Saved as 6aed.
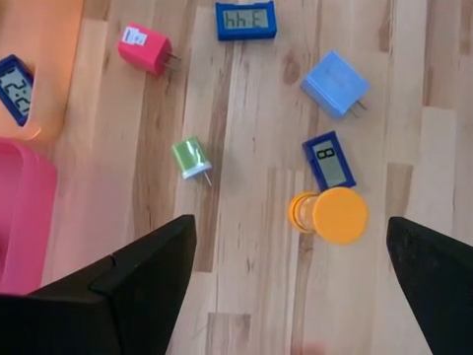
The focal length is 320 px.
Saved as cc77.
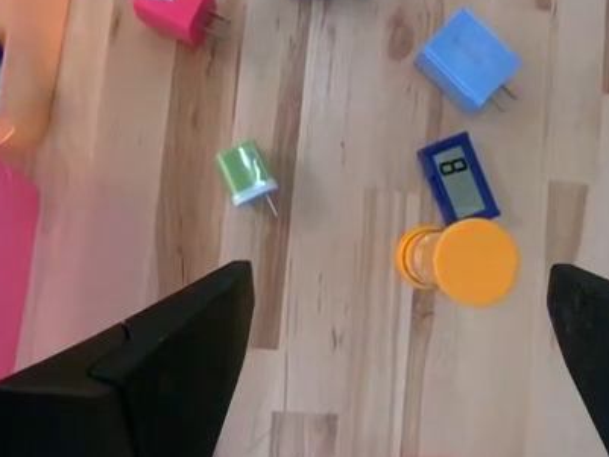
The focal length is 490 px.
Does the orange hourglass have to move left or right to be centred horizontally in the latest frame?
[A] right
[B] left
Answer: [B]
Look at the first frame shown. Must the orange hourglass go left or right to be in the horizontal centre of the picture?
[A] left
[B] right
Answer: [A]
